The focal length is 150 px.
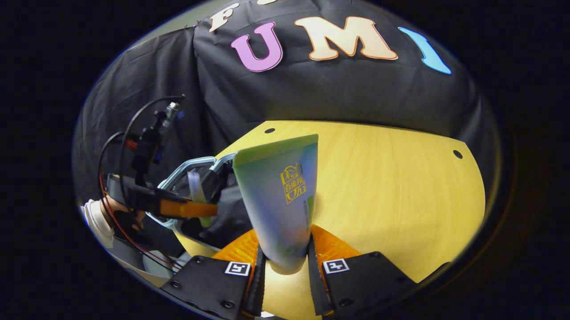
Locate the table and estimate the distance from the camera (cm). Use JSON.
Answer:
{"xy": [392, 186], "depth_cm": 27.7}

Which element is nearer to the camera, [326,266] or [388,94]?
[326,266]

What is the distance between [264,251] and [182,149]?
1031 millimetres

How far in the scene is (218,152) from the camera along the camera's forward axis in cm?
105.8

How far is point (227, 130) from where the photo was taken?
3.357 ft

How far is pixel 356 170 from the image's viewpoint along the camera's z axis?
0.359 metres

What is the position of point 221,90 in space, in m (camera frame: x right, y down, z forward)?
(-0.428, -0.567, 0.771)

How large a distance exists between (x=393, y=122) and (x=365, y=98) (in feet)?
0.575

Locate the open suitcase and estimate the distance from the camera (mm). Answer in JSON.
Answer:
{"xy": [187, 166], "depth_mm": 477}

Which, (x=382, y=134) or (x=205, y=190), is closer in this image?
(x=205, y=190)

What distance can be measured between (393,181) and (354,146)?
0.667ft

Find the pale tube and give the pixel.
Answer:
[195,184]

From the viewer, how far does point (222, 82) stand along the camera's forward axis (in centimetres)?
71.8

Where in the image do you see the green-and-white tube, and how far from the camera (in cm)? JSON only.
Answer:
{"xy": [280, 195], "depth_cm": 7.4}

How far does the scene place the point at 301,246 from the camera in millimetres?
93

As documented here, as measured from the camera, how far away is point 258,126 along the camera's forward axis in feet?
2.744

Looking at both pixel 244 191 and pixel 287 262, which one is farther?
pixel 287 262

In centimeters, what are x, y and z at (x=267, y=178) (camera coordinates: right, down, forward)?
(-0.9, 0.7, 6.7)

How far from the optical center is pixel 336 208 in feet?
0.924

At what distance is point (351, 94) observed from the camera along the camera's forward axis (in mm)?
494

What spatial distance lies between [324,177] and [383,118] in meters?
0.437
